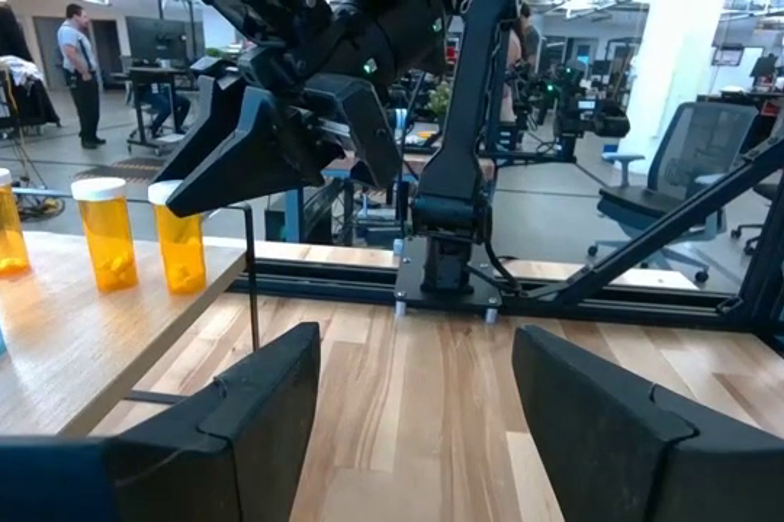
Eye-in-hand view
> How far is the yellow bottle located at <98, 193> beyond where the jaws currently end, along the gripper axis in cm?
15.7 centimetres
> Robot, how far up or down in your own frame do you need to shift to line up with the yellow bottle located at <98, 193> in cm?
up: 0.5 centimetres
> Tell me which way, left or right, the TCP should go for the yellow bottle located at <98, 193>.
left
